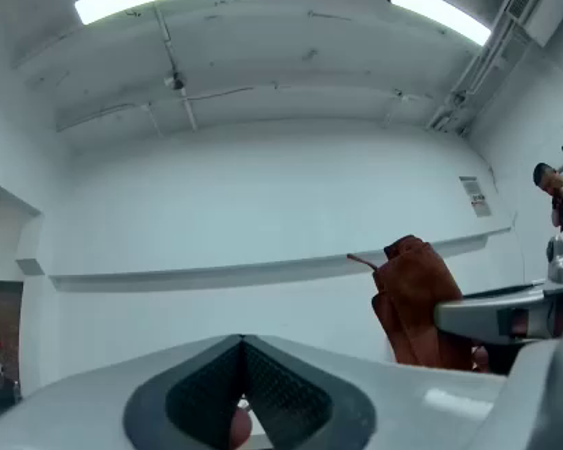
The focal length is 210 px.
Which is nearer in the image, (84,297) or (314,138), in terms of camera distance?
(84,297)

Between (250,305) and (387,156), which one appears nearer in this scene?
(250,305)

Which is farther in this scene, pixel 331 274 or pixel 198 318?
pixel 331 274

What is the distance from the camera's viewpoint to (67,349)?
40.59 inches

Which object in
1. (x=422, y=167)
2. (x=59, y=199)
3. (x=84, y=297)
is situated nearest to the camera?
(x=84, y=297)

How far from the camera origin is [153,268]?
53.35 inches

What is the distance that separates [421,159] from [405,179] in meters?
0.496

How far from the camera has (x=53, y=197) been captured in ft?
4.328

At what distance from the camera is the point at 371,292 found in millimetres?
1673

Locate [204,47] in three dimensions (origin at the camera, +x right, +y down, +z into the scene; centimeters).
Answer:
(-59.4, -157.3, 139.2)

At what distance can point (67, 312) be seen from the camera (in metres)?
1.161

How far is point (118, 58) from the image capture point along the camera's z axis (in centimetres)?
117.2

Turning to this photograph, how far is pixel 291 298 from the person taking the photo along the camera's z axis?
1.563m

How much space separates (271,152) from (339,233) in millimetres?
974

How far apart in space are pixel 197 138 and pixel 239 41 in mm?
1008

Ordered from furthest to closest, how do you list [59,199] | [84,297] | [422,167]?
[422,167], [59,199], [84,297]

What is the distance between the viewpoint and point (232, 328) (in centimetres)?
140.6

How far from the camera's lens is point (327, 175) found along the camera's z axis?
1900 millimetres

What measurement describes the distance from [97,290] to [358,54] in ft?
10.925

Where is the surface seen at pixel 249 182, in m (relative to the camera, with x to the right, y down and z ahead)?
(-0.273, -0.372, 1.760)

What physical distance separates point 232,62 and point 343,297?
7.480ft

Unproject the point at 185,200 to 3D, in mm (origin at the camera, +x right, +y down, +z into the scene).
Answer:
(-812, -217, 1615)

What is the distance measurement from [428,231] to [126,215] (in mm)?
2772
